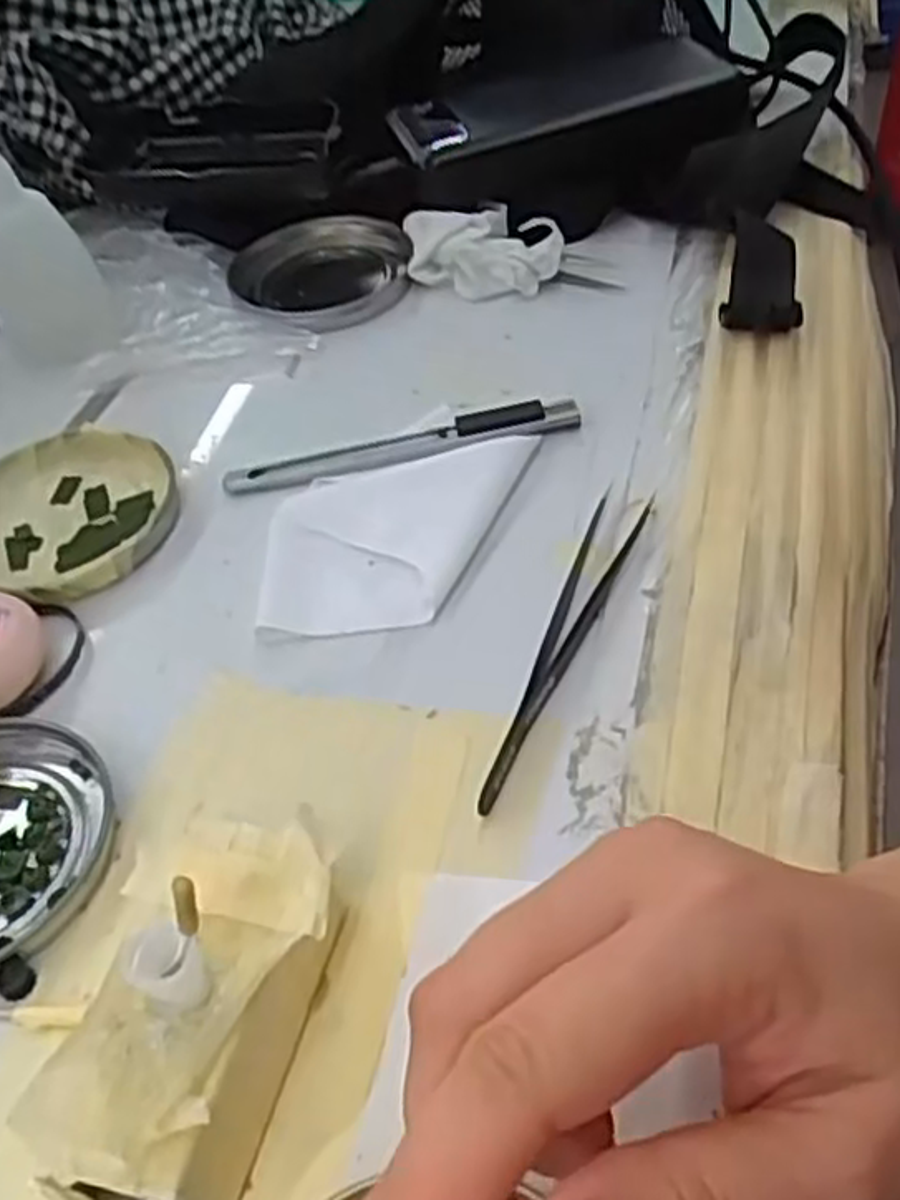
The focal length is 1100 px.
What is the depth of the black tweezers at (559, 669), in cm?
32.9
